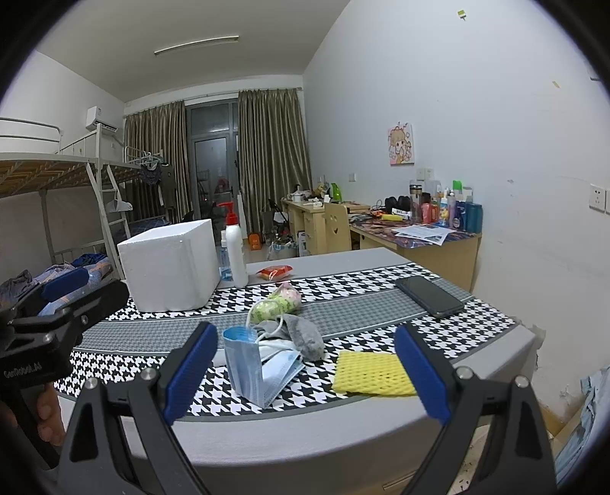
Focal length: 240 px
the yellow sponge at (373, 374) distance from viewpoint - 247 mm
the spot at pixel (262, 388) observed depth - 214 mm
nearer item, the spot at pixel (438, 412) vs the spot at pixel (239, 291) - The spot at pixel (438, 412)
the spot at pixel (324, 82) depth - 2522 mm
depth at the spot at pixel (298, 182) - 3880 mm
